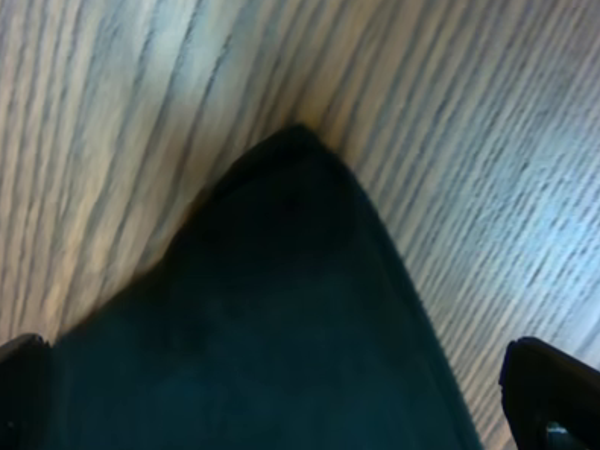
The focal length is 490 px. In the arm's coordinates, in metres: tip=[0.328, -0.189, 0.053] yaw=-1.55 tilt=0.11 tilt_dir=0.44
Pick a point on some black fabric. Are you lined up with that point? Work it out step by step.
Black fabric: at (258, 353)
Spot straight below the gripper: (286, 231)
Offset right in the image ≈ -0.009 m
Offset up in the image ≈ -0.046 m
Image right, in the arm's axes = (cos(yaw), sin(yaw)) = (cos(-1.55), sin(-1.55)) = (0.021, -1.000)
Image up, in the arm's axes = (-sin(yaw), cos(yaw)) = (1.000, 0.021)
Move = offset right · image right + offset up · image up = -0.009 · (0.021, -1.000) + (-0.046) · (1.000, 0.021) = (-0.046, 0.008) m
Target = tip + move = (0.328, -0.189) + (-0.046, 0.008) = (0.282, -0.181) m
Distance to move = √((-0.046)² + 0.008²) = 0.047 m
Lined up (within 0.02 m)? 0.047 ≥ 0.02, so no
